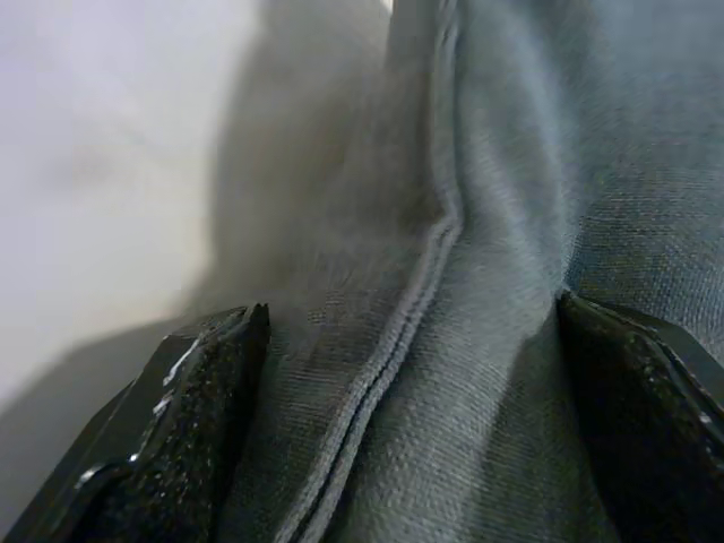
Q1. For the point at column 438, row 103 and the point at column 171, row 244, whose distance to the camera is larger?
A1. point at column 171, row 244

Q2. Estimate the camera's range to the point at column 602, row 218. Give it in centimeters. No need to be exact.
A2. 10

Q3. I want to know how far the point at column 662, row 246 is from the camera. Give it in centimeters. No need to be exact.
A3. 10

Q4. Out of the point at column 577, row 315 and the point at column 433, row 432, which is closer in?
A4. point at column 433, row 432

